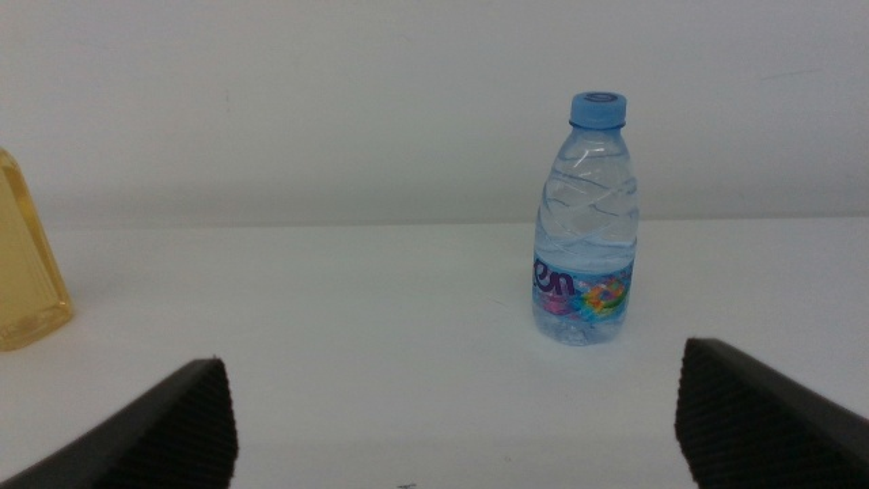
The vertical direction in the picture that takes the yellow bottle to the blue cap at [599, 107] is up.
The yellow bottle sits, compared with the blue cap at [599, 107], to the left in the photo.
